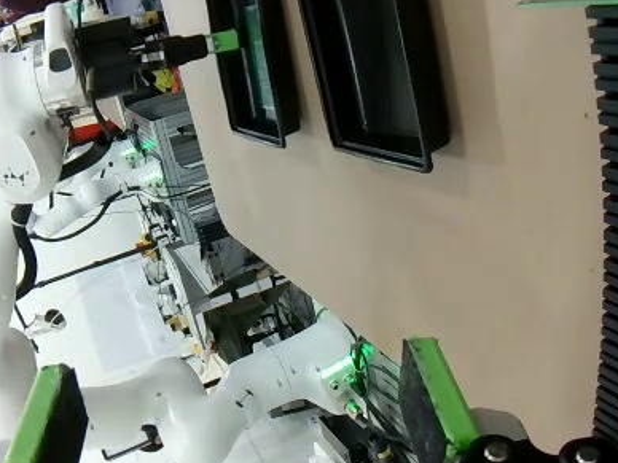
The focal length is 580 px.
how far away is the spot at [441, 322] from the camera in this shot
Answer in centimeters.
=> The spot at [441, 322] appears at a camera distance of 47.7 cm.
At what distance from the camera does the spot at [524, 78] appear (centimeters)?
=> The depth at the spot at [524, 78] is 29.7 cm.
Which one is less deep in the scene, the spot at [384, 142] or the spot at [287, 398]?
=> Between the spot at [384, 142] and the spot at [287, 398], the lens is nearest to the spot at [384, 142].
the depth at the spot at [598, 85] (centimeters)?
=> From the look of it, the spot at [598, 85] is 23.1 cm from the camera.
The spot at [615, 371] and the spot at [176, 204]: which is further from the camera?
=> Given the spot at [615, 371] and the spot at [176, 204], the farther one from the lens is the spot at [176, 204].
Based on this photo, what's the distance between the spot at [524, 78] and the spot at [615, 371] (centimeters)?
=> The actual distance between the spot at [524, 78] and the spot at [615, 371] is close to 16.6 cm.
